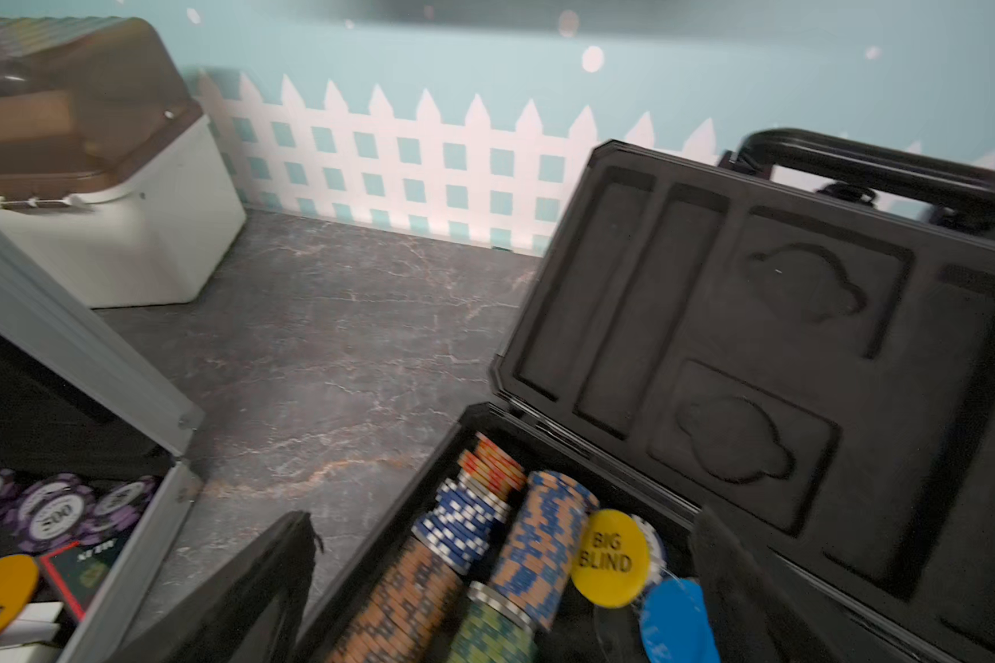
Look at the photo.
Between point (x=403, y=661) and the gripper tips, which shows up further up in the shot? The gripper tips
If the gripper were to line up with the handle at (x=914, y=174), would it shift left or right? Right
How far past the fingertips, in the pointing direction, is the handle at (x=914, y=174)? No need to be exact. 6 inches
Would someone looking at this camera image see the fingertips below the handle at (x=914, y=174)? Yes
